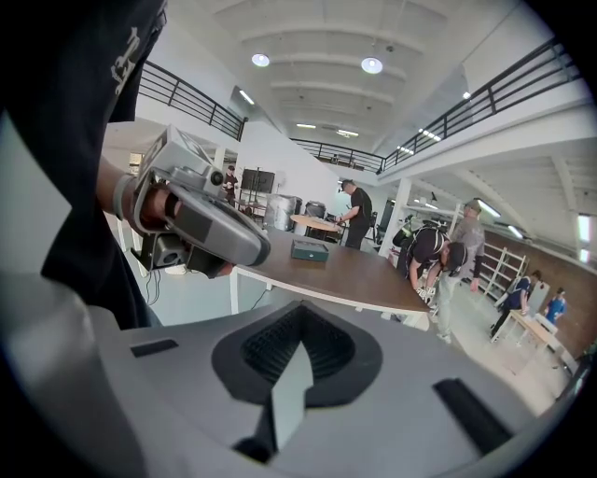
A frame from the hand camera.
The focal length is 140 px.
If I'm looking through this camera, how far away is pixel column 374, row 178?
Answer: 18.4 feet
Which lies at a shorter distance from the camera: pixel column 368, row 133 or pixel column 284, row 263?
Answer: pixel column 284, row 263
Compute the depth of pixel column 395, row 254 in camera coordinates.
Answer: 10.9 feet
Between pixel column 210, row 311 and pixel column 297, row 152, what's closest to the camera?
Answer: pixel column 210, row 311
